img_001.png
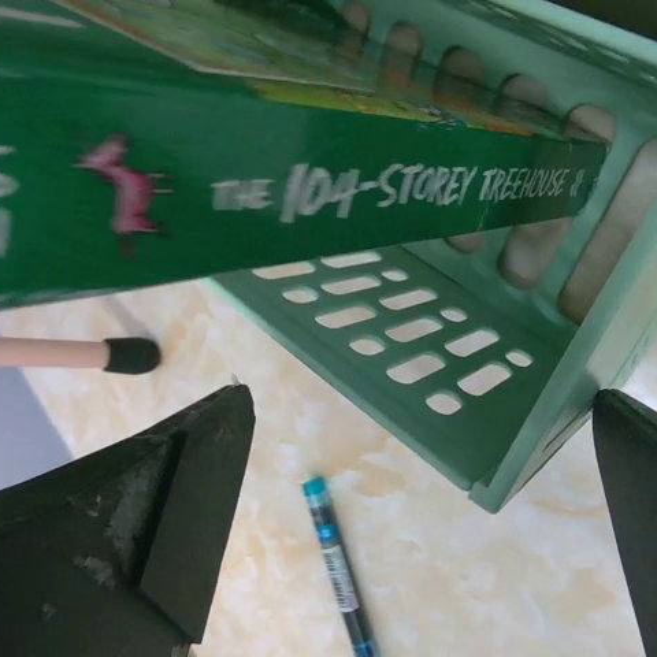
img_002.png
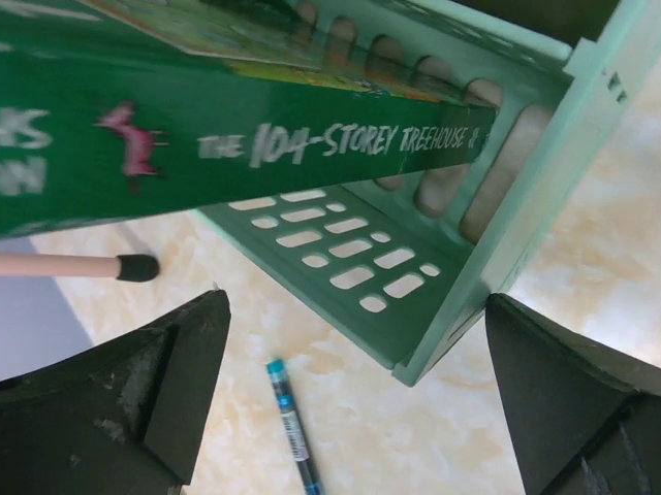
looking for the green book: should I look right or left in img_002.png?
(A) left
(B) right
A
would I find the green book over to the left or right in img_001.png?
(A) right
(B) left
B
